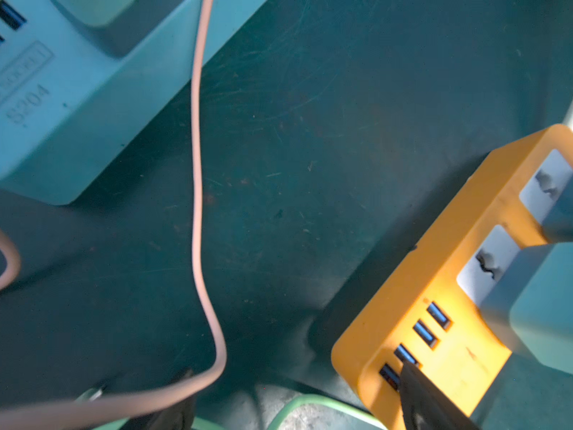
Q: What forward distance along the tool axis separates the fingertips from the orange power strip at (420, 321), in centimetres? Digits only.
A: 1.1
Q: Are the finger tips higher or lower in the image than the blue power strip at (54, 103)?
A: lower
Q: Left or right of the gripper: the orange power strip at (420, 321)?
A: right
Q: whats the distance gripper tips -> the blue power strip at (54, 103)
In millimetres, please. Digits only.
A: 123
